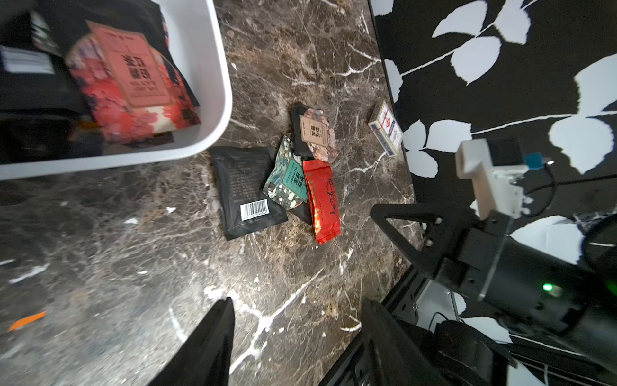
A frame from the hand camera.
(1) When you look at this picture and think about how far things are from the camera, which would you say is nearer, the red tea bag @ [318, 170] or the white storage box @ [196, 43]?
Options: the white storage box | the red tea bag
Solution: the white storage box
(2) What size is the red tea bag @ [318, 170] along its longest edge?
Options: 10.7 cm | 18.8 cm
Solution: 10.7 cm
